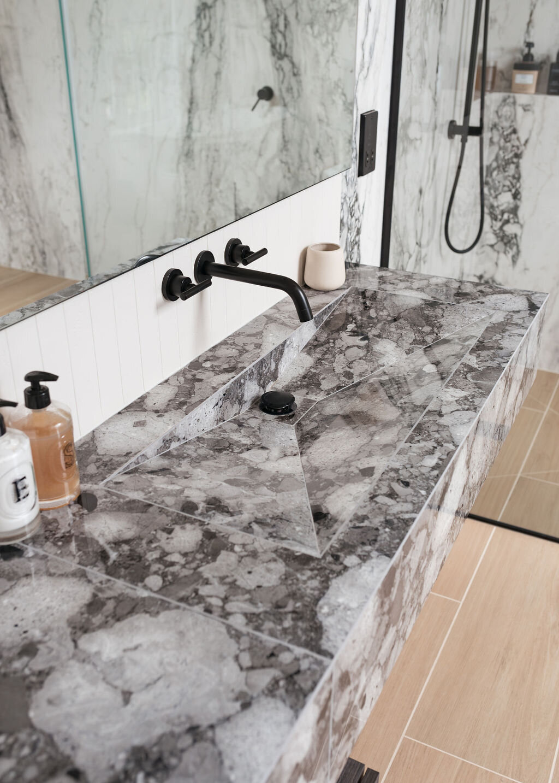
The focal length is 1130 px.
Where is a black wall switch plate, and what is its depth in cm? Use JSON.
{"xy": [367, 142], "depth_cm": 237.1}
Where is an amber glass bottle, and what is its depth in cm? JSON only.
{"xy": [48, 442], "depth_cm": 149.9}
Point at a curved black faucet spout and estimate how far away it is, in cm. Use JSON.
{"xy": [253, 278], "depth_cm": 177.4}
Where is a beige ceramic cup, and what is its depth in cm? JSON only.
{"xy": [325, 266], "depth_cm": 218.8}
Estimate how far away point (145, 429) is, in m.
1.704
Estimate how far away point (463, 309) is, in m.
2.116
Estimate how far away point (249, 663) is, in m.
1.332
